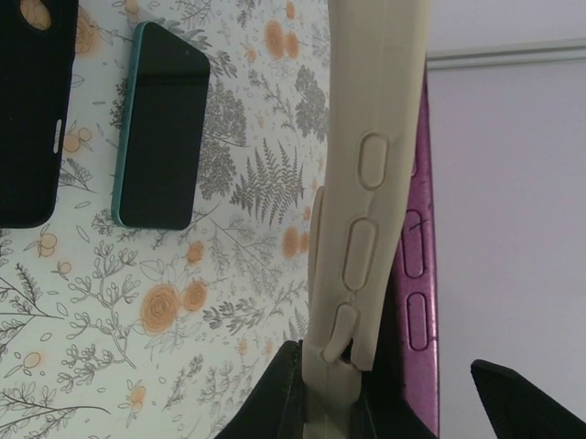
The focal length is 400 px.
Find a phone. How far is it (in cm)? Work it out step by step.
Location: (163, 118)
Edge pixels: (149, 228), (173, 34)
Size in pixels = sqrt((173 - 149)^2 + (228 - 34)^2) = 195 px
Real size ≈ 14.6 cm
Depth = focal length * real size / size in pixels = 400 * 14.6 / 195 = 29.9 cm
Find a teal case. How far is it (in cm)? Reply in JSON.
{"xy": [142, 26], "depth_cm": 27.2}
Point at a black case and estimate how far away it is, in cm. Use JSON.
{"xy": [2, 59], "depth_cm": 20.0}
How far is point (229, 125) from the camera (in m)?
0.379
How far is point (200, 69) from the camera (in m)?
0.323
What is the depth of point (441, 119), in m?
0.783
